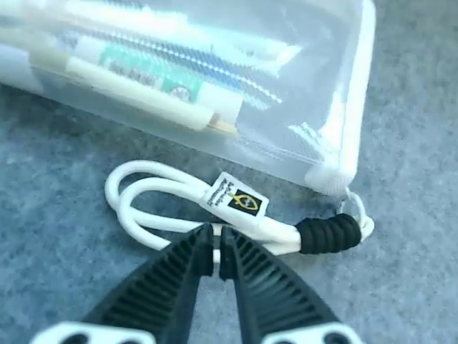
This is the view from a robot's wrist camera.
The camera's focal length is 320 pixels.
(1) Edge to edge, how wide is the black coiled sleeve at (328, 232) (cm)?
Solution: Around 1.6 centimeters
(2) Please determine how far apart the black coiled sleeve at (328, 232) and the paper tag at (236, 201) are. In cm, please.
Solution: Around 4.6 centimeters
